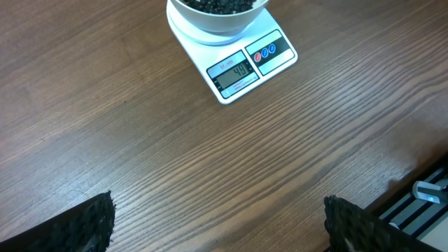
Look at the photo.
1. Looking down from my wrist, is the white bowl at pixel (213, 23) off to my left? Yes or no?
Yes
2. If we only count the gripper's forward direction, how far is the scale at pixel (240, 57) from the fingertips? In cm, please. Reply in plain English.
The remaining forward travel before the fingers are even with the scale is 29.7cm.
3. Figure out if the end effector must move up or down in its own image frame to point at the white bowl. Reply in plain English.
Judging by the wrist camera, the tool tip reaches alignment with the white bowl by moving up.
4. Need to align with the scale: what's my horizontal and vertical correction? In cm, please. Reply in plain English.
The end effector points straight at the scale after shifting 2.5cm to the right and 1.3cm up.
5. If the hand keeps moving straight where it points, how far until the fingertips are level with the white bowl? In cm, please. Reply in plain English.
The approach-axis offset between the TCP and the white bowl is 25.3cm.
